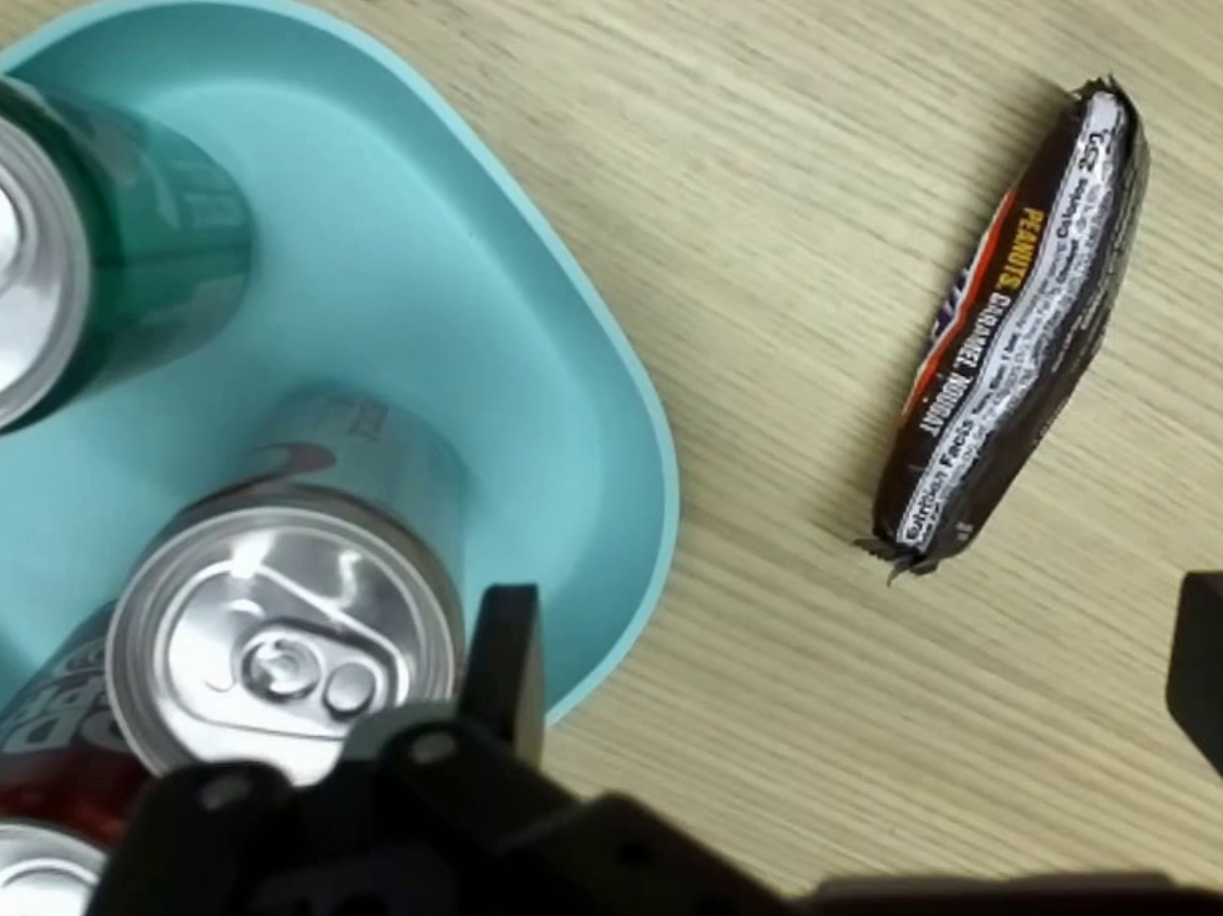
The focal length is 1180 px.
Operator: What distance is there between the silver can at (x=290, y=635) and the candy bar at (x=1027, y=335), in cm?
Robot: around 18 centimetres
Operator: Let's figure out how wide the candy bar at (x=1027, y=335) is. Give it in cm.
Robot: around 4 centimetres
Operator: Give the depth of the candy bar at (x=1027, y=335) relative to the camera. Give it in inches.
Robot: around 11 inches
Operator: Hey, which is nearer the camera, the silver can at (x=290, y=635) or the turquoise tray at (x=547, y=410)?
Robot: the silver can
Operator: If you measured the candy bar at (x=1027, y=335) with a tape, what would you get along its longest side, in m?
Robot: around 0.11 metres
